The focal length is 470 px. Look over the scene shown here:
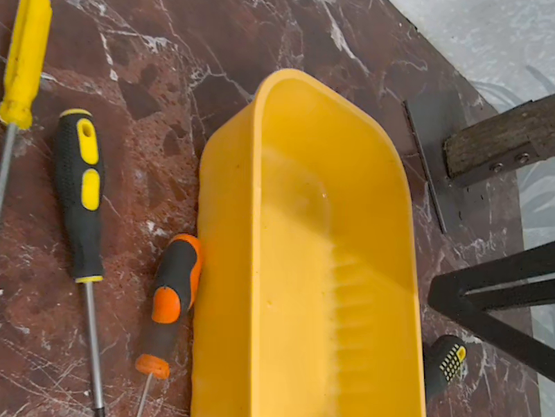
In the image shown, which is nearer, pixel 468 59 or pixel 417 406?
pixel 417 406

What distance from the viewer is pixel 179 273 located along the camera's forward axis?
0.256m

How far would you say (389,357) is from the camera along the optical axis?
0.352 m

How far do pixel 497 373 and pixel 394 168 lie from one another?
359 millimetres

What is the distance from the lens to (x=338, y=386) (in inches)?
14.30

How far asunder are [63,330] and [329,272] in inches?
9.12

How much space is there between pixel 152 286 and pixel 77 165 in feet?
0.260

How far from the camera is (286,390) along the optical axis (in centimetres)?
32.9

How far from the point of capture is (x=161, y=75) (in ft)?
1.037

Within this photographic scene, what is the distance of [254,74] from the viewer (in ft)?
1.295

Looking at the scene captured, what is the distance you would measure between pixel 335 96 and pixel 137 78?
0.428ft

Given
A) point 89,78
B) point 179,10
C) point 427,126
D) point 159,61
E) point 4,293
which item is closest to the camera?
point 4,293

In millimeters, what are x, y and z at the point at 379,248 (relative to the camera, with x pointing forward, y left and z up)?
(382, -70, -31)

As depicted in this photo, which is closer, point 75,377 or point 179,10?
point 75,377

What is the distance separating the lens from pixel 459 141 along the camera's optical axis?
2.021ft

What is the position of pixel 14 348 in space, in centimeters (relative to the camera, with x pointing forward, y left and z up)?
(19.3, 12.4, -6.1)

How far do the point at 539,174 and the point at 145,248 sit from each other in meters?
0.766

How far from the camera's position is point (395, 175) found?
384 mm

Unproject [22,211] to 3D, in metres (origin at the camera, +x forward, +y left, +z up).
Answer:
(0.215, 0.128, 0.000)

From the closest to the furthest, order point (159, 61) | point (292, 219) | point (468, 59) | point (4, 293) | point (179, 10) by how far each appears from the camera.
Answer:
point (4, 293)
point (159, 61)
point (179, 10)
point (292, 219)
point (468, 59)

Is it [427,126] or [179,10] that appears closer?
[179,10]

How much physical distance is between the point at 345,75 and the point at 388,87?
7.9 centimetres

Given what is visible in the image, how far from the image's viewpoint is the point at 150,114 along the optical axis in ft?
0.982
